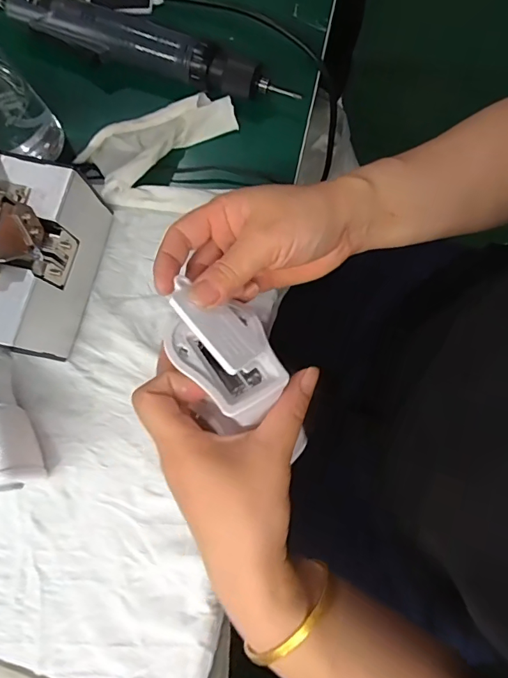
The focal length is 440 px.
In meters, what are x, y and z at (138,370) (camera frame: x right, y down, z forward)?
(-0.089, 0.023, 0.348)

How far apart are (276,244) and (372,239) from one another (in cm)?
8.2

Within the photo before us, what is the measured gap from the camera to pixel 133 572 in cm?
32.9

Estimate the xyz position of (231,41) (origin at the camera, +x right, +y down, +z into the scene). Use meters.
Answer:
(-0.021, -0.277, 0.389)

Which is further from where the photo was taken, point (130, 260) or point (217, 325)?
point (130, 260)

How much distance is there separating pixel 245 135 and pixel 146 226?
118mm

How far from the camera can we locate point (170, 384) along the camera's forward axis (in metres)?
0.277

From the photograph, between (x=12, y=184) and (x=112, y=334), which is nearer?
(x=12, y=184)

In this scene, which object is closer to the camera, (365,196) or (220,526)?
(220,526)

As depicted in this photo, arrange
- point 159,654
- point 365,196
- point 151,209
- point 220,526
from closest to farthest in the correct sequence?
point 220,526, point 365,196, point 159,654, point 151,209

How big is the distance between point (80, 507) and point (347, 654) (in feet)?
0.655

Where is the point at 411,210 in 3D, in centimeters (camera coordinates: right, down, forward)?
(10.8, -8.8, 29.2)

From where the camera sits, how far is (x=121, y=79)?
0.375 metres

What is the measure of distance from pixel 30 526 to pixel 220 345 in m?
0.203

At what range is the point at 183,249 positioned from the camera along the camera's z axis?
286 millimetres

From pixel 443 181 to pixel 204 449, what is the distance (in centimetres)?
23.0

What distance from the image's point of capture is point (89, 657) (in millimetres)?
323

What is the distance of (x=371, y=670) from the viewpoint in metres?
0.261

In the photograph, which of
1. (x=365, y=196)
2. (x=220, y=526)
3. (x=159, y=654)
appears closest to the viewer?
(x=220, y=526)

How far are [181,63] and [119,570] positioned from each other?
0.394m

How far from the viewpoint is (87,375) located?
350 millimetres

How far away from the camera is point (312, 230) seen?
270mm

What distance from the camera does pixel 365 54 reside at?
1.025m
